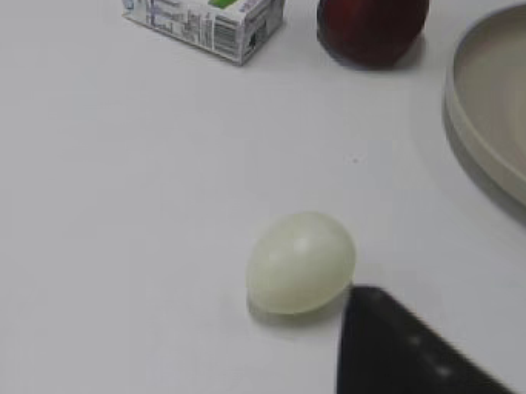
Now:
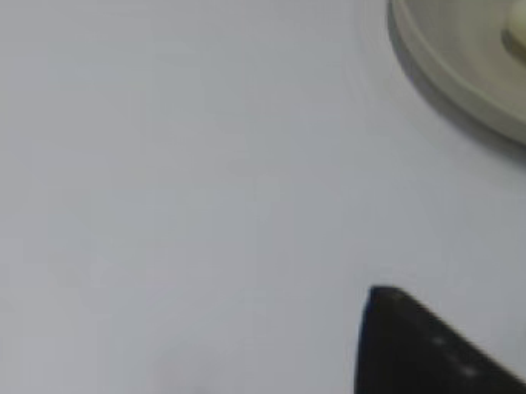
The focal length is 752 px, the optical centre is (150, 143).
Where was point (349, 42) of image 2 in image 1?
[405, 139]
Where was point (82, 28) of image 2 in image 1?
[151, 125]
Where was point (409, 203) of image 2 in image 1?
[471, 292]
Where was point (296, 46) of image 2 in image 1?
[353, 143]
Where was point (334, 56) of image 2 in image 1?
[391, 152]
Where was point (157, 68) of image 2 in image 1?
[221, 161]
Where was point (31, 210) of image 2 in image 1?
[102, 288]
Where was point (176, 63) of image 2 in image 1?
[238, 157]
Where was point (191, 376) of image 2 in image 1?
out of view
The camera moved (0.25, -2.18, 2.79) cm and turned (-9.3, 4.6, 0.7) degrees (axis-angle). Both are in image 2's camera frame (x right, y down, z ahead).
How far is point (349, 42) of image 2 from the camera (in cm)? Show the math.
Match in image 1: (405, 139)
Lens distortion: small
With the camera's turn undone = (405, 139) rotated by (9.3, -4.6, -0.7) degrees = (342, 14)
Shift in y = 14 - 42 = -28 px
Pixels from centre = 14 - 143 = -129 px
Depth = (focal length * move down - pixels from centre * move ahead) / shift = (752 * (-2.18) - (-129) * 2.79) / (-28) = (-1639.36 - (-359.91)) / (-28) = -1279.45 / (-28) = 45.7 cm
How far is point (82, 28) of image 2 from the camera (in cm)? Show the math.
Match in image 1: (151, 125)
Lens distortion: small
With the camera's turn undone = (151, 125) rotated by (9.3, -4.6, -0.7) degrees = (89, 1)
Shift in y = 1 - 28 = -27 px
Pixels from centre = 1 - 143 = -142 px
Depth = (focal length * move down - pixels from centre * move ahead) / shift = (752 * (-2.18) - (-142) * 2.79) / (-27) = (-1639.36 - (-396.18)) / (-27) = -1243.18 / (-27) = 46.0 cm
